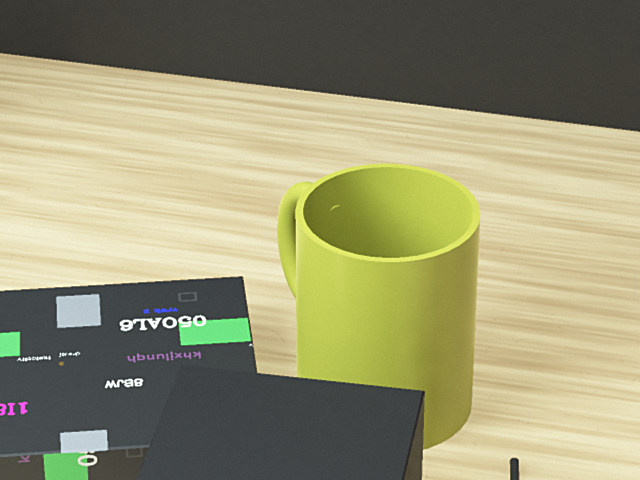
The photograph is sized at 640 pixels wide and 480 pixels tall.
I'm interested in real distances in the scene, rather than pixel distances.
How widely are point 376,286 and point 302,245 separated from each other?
0.039 metres

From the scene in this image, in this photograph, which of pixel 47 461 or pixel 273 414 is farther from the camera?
pixel 47 461

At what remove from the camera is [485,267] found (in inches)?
45.32

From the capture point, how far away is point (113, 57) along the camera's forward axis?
131.7 cm

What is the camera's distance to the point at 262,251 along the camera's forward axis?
1163 millimetres

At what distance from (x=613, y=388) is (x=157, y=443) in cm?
25.1

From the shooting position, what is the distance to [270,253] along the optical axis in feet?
3.810

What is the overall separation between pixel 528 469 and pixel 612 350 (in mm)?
99

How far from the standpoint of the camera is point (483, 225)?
46.58 inches

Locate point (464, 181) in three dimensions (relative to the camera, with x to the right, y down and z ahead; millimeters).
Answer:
(74, -30, 1218)

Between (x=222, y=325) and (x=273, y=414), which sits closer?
(x=273, y=414)

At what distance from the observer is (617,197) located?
1.206m

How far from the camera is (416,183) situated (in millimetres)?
1038

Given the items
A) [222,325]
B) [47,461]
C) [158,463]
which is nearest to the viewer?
[158,463]

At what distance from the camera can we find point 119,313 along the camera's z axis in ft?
3.507

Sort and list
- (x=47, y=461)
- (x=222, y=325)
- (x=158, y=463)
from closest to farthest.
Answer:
(x=158, y=463)
(x=47, y=461)
(x=222, y=325)

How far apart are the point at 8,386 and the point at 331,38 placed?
1.108 ft

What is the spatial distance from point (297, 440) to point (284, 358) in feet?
0.578

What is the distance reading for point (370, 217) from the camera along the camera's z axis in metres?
1.050

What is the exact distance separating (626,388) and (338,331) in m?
0.151

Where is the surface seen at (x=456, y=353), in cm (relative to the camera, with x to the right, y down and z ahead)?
(5.9, 4.9, 101.5)

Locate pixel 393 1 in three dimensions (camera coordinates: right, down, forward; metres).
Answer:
(0.039, -0.127, 1.255)

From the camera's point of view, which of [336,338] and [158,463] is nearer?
[158,463]
